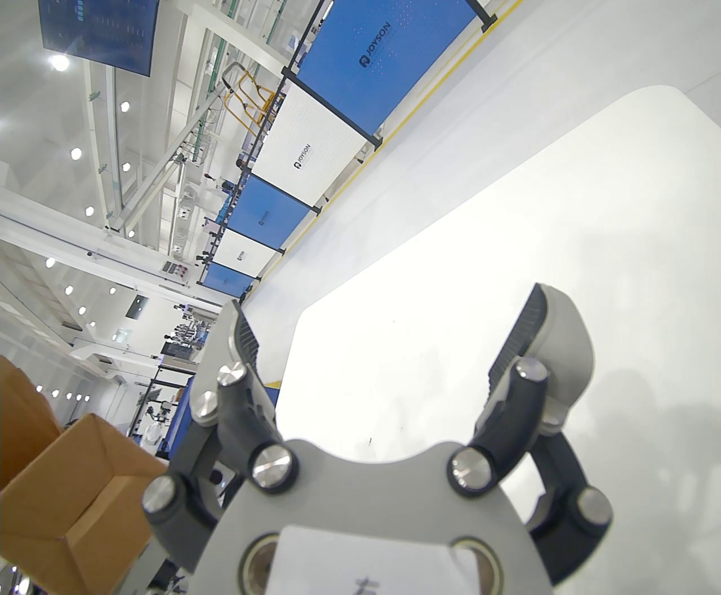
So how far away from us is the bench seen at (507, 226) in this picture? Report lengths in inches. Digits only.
16.1

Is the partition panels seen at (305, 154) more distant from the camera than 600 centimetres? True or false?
False.

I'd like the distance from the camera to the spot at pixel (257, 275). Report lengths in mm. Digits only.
5756

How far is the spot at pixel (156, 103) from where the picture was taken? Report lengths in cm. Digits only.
403.0

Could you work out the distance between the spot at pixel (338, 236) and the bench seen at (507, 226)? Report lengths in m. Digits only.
2.830

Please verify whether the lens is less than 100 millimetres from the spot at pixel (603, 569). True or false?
False.

